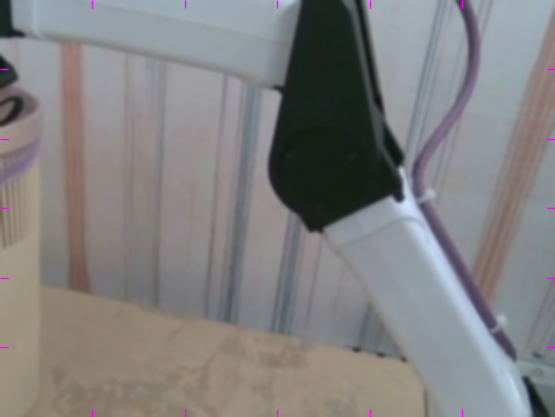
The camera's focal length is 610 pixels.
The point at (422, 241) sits 376 millimeters from the camera.
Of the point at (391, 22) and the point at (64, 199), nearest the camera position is the point at (391, 22).
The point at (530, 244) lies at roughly 729 millimeters from the camera.
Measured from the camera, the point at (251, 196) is 757 millimeters away.
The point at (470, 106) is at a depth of 683 millimeters.
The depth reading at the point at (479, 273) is 750 millimeters.
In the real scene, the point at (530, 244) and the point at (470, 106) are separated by 176 millimeters, point to point.
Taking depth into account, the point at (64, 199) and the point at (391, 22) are 462 millimeters apart.
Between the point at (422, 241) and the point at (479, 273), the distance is 407 millimeters.
